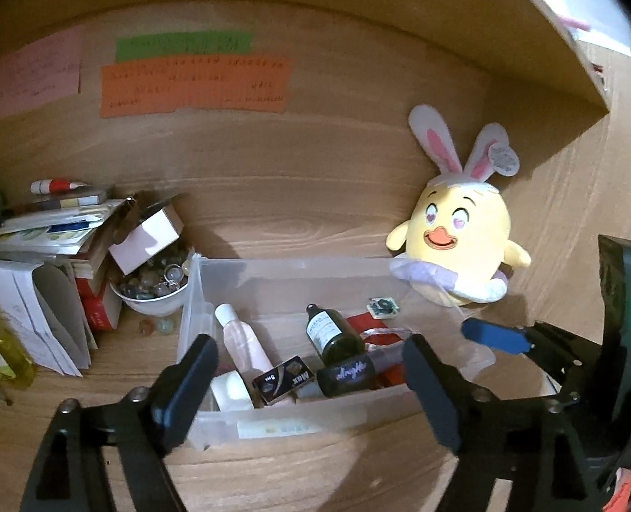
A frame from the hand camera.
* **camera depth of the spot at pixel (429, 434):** 8.1 in
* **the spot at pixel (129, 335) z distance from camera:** 9.6 in
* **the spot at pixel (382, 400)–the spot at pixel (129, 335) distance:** 10.3 in
